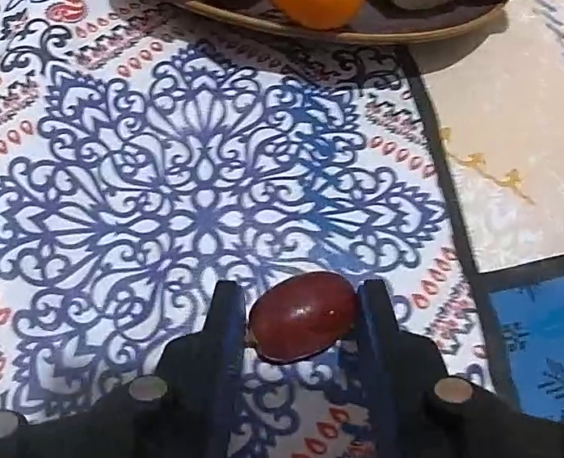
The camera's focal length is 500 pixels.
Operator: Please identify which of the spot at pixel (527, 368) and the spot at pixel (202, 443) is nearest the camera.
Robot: The spot at pixel (202, 443)
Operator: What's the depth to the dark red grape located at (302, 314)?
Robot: 11.8 cm
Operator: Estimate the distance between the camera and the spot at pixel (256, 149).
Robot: 15.2 cm
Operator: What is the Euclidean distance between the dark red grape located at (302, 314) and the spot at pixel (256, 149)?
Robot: 5.8 cm
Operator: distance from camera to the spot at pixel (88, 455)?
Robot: 6.7 cm
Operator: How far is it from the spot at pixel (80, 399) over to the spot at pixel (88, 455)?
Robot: 5.3 cm
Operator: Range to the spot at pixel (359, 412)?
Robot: 12.1 cm
